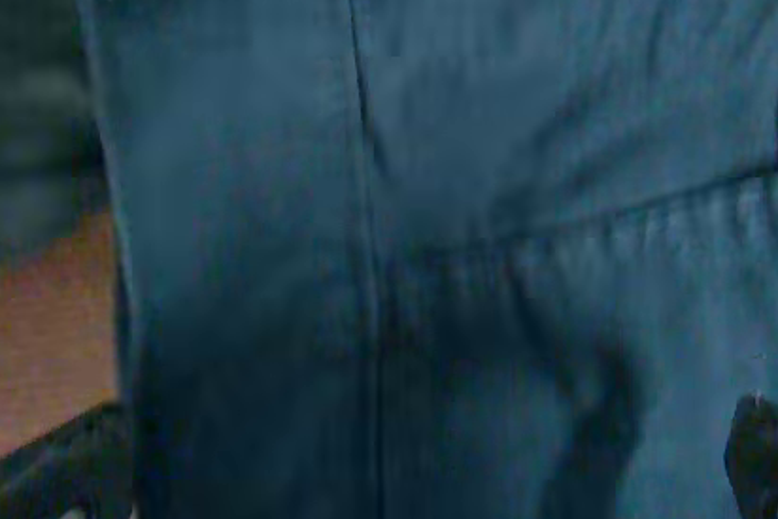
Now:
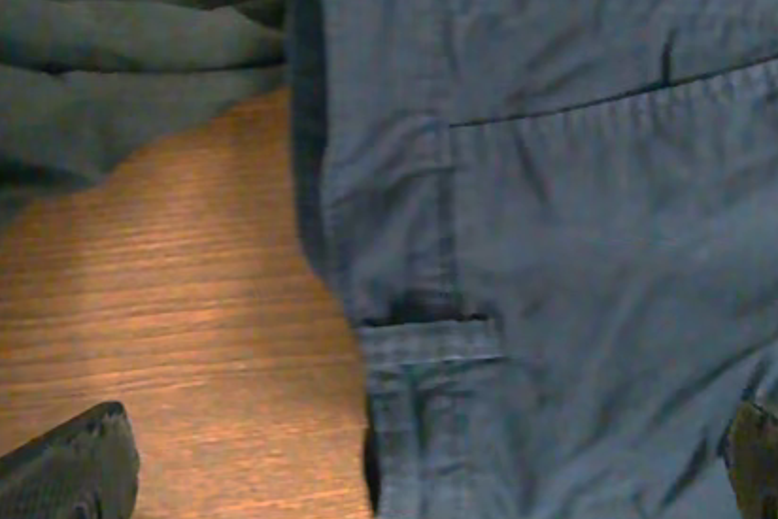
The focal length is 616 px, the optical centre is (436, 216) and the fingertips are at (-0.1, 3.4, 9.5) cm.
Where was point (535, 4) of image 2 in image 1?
[532, 32]
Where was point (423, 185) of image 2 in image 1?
[333, 381]
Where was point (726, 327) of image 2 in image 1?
out of view
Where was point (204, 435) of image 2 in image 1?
out of view
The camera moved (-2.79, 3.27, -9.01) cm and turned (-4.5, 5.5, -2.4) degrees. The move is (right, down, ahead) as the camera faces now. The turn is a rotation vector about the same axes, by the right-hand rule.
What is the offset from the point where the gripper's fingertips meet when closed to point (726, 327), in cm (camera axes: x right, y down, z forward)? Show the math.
Match in image 1: out of view, so can't triangulate
Depth ≈ 21.8 cm
Right of the camera = (x − centre x) × depth ÷ focal length = (726 − 436) × 21.8 ÷ 616 = 10.3 cm
Down from the camera = (y − centre y) × depth ÷ focal length = (327 − 216) × 21.8 ÷ 616 = 3.9 cm
From the fingertips = (right, down, depth) − fingertips = (10.3, 3.9, 21.8) − (-0.1, 3.4, 9.5) = (10.4, 0.5, 12.3) cm
Between the fingers? no
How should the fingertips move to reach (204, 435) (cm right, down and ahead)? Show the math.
Match in image 1: out of view, so can't triangulate
Depth ≈ 21.9 cm
Right of the camera = (x − centre x) × depth ÷ focal length = (204 − 436) × 21.9 ÷ 616 = -8.2 cm
Down from the camera = (y − centre y) × depth ÷ focal length = (435 − 216) × 21.9 ÷ 616 = 7.8 cm
From the fingertips = (right, down, depth) − fingertips = (-8.2, 7.8, 21.9) − (-0.1, 3.4, 9.5) = (-8.1, 4.4, 12.4) cm
Between the fingers? no
